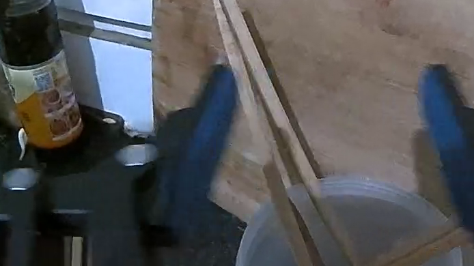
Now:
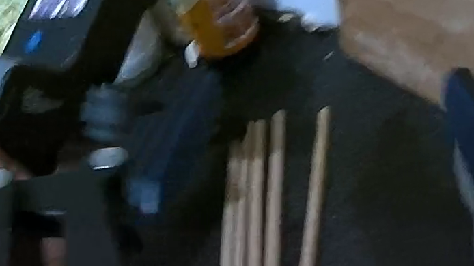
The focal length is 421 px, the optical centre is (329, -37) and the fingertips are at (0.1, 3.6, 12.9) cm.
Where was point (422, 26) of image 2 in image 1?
[223, 150]
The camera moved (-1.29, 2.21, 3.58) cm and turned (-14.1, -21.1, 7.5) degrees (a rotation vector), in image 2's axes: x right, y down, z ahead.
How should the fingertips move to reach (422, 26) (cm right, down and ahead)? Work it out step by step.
Match in image 1: (223, 150)
Lens distortion: too large to triangulate
Estimated depth ≈ 24.7 cm
Right of the camera ≈ 5.6 cm
Down from the camera ≈ 3.8 cm
Offset = (right, down, depth) - fingertips = (5.6, 3.8, 24.7) - (0.1, 3.6, 12.9) = (5.5, 0.2, 11.8) cm
Is that point where the fingertips would close? no
